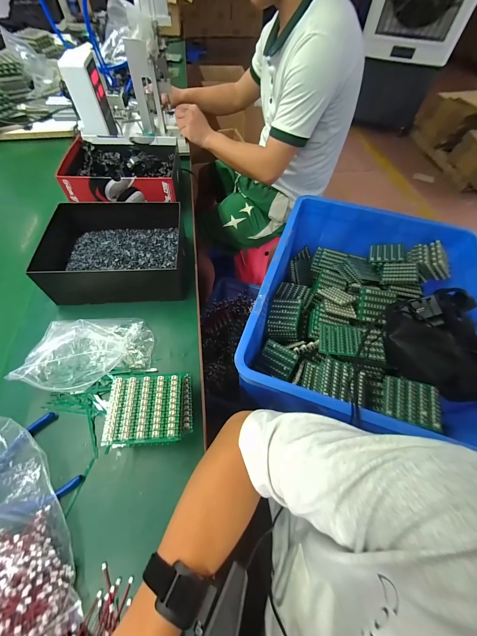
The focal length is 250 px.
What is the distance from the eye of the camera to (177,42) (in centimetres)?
147.5

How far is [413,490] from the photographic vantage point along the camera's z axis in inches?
6.49

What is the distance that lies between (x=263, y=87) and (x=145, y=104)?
0.378 meters

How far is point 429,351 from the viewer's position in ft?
1.558

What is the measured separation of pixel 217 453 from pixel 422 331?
43.9 centimetres

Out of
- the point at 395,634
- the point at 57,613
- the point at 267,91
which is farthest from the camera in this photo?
the point at 267,91

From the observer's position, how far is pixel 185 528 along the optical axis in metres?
0.260

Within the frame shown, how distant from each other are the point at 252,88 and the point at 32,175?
892mm

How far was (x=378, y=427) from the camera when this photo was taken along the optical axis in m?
0.392

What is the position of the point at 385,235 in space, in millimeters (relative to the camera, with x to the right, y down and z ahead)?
(452, -253, 761)

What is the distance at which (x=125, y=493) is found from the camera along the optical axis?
31.5cm

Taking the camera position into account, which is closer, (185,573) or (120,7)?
(185,573)

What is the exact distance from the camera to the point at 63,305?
44.7cm

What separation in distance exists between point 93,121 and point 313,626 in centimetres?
108.1

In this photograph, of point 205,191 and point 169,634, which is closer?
point 169,634

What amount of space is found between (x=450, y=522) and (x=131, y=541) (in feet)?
1.064

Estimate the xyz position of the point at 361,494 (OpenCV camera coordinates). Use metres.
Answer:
(0.095, 0.136, 0.191)

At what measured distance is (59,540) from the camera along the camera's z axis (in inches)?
10.95

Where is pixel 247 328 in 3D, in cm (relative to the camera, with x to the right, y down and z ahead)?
(1.9, 2.1, 49.7)

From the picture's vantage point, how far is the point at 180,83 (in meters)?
1.195

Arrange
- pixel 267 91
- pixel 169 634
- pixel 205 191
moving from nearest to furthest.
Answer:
1. pixel 169 634
2. pixel 267 91
3. pixel 205 191

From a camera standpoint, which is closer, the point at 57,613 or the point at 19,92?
the point at 57,613

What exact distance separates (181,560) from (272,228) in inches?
36.04
